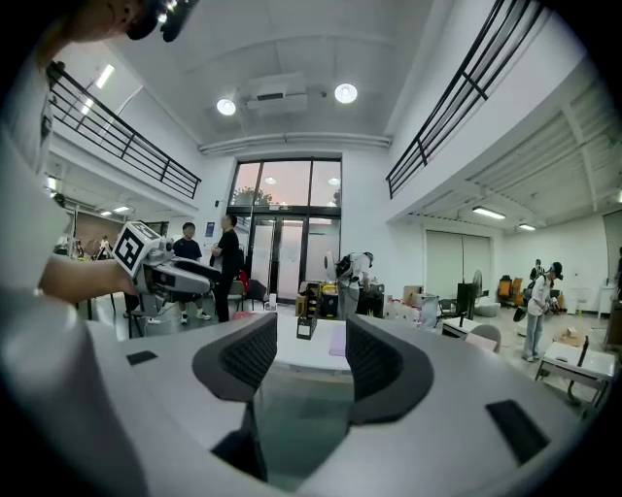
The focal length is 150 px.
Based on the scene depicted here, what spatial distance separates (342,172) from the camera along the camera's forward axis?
404.3 cm

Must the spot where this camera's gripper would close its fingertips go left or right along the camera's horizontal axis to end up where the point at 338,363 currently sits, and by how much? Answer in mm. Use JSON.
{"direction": "right", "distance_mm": 136}

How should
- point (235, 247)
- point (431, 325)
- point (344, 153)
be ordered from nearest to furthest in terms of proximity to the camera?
1. point (235, 247)
2. point (431, 325)
3. point (344, 153)

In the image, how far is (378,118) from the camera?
3.444 metres

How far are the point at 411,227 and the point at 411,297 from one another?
6.288ft

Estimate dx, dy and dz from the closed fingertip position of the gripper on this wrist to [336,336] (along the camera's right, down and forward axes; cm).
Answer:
(16.7, 54.1, 71.0)

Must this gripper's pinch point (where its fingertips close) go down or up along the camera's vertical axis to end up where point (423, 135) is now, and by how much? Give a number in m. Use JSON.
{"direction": "up", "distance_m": 2.147}

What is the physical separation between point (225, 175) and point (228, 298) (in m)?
3.968

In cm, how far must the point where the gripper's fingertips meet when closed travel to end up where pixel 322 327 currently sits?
104.0

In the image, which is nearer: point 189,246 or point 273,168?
point 189,246

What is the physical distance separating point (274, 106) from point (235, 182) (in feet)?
8.961

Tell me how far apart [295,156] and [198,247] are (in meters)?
3.940

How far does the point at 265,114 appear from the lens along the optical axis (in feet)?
11.218

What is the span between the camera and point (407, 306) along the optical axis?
2665 millimetres

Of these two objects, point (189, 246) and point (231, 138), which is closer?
point (189, 246)

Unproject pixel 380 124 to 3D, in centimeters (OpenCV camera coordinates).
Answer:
(207.3, -348.5, 347.2)

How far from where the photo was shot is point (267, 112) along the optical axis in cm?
334.3

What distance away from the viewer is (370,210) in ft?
12.536

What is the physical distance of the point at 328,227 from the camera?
414.4 cm

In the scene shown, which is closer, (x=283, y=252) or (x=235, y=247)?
(x=235, y=247)

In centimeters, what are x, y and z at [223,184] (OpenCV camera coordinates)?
(-285.7, -183.2, 420.1)

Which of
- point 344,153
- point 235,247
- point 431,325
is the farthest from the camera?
point 344,153

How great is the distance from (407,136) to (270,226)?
14.269 ft

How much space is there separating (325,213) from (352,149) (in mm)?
2265

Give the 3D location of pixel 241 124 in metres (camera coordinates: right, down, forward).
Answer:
(-2.198, -3.691, 3.677)

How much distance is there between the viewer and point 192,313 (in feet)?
7.477

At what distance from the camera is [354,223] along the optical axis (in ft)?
12.461
